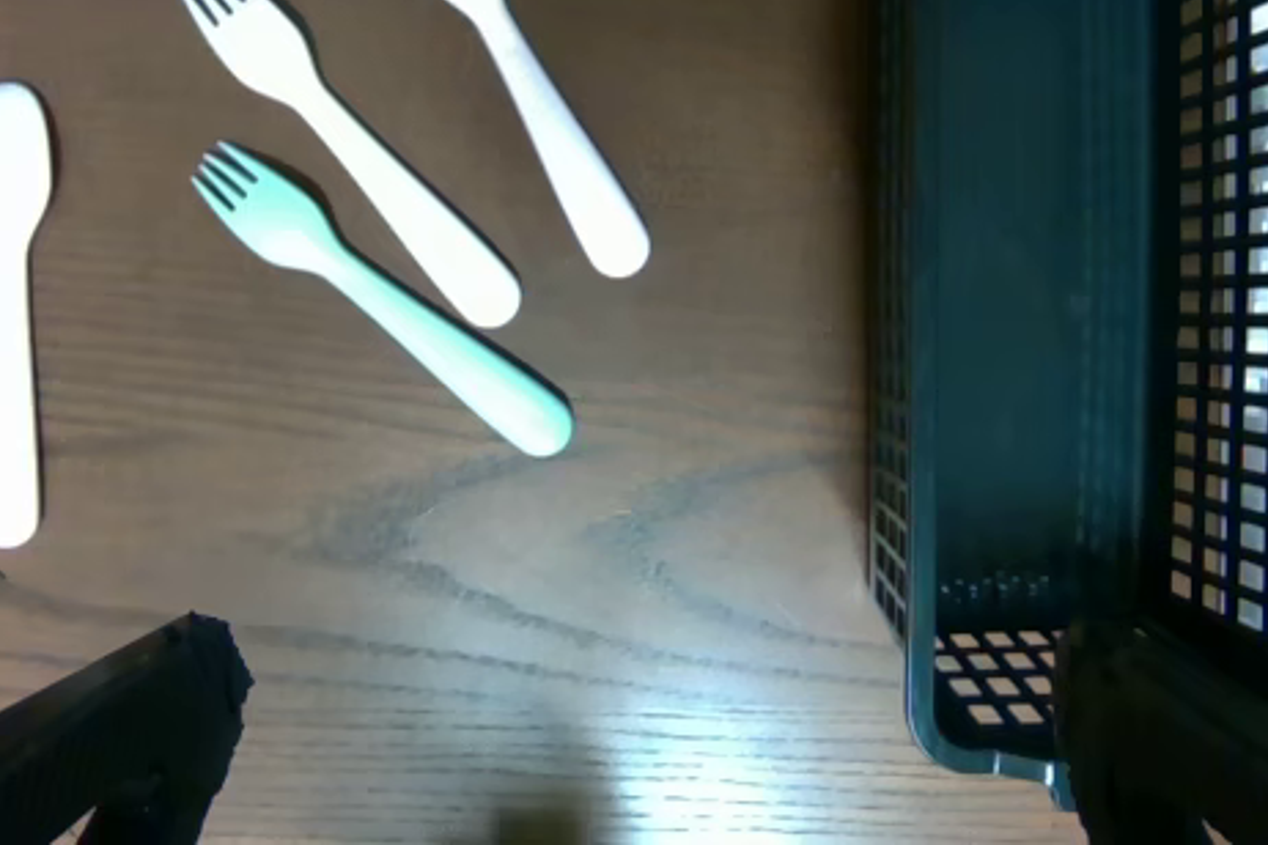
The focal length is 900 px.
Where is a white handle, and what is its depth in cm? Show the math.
Position in the image: (470, 272)
Opposite edges: (297, 102), (513, 318)
Span in the image = sqrt((513 - 297)^2 + (318 - 102)^2) = 305 px
True span: about 10.5 cm
Distance = focal length * true span / span in the image = 900 * 10.5 / 305 = 31.0 cm
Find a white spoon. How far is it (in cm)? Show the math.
Position in the image: (1, 155)
Opposite edges: (0, 83), (0, 547)
Span in the image = 547 - 83 = 464 px
True span: about 16.1 cm
Distance = focal length * true span / span in the image = 900 * 16.1 / 464 = 31.2 cm
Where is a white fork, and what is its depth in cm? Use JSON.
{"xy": [256, 39], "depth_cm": 30.2}
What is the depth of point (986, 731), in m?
0.25
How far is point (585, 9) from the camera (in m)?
0.31
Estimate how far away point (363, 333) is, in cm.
31.4
